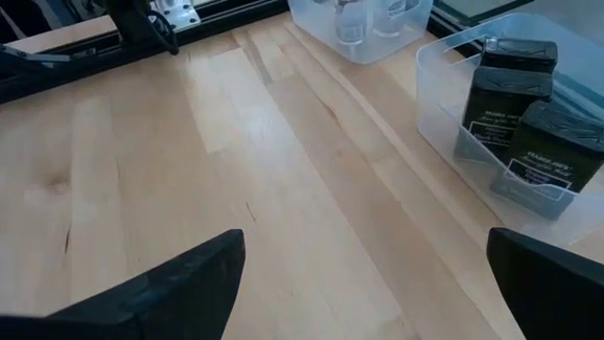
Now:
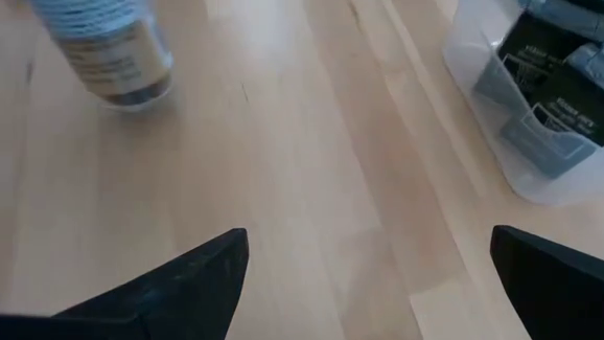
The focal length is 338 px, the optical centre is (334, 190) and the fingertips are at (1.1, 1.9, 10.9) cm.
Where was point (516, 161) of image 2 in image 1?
[514, 212]
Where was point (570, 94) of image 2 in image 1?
[536, 146]
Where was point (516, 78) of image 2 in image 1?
[487, 139]
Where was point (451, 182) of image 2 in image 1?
[459, 248]
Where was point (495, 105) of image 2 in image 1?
[479, 163]
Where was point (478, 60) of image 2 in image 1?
[450, 127]
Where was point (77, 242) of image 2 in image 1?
out of view
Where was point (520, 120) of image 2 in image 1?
[503, 176]
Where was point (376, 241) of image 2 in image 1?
[402, 330]
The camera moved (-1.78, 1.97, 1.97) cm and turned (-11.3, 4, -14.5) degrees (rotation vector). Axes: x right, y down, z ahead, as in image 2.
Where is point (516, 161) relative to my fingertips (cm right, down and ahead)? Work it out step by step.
Match in image 1: (514, 212)
Lens distortion: small
Corrected for the turn = (514, 212) rotated by (11.3, -4, 14.5) degrees = (482, 186)
Shift in x = 482 - 516 = -34 px
Pixels from centre = 482 - 334 = 148 px
Depth = (focal length · move right - pixels from centre · move ahead) / shift = (338 · (-1.78) - 148 · 1.97) / (-34) = (-601.64 - 291.56) / (-34) = -893.2 / (-34) = 26.3 cm
Right of the camera = (x - centre x) · depth / focal length = (516 - 334) · 26.3 / 338 = 14.2 cm
Down from the camera = (y - centre y) · depth / focal length = (161 - 190) · 26.3 / 338 = -2.3 cm
Offset = (right, down, depth) - fingertips = (14.2, -2.3, 26.3) - (1.1, 1.9, 10.9) = (13.1, -4.2, 15.4) cm
Between the fingers? no
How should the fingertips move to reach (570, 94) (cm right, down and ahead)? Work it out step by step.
Match in image 1: (536, 146)
Lens distortion: small
Corrected for the turn = (536, 146) rotated by (11.3, -4, 14.5) degrees = (524, 129)
Shift in x = 524 - 570 = -46 px
Pixels from centre = 524 - 334 = 190 px
Depth = (focal length · move right - pixels from centre · move ahead) / shift = (338 · (-1.78) - 190 · 1.97) / (-46) = (-601.64 - 374.3) / (-46) = -975.94 / (-46) = 21.2 cm
Right of the camera ≈ 15.0 cm
Down from the camera ≈ -6.1 cm
Offset = (right, down, depth) - fingertips = (15.0, -6.1, 21.2) - (1.1, 1.9, 10.9) = (13.9, -8.0, 10.3) cm
Between the fingers? no
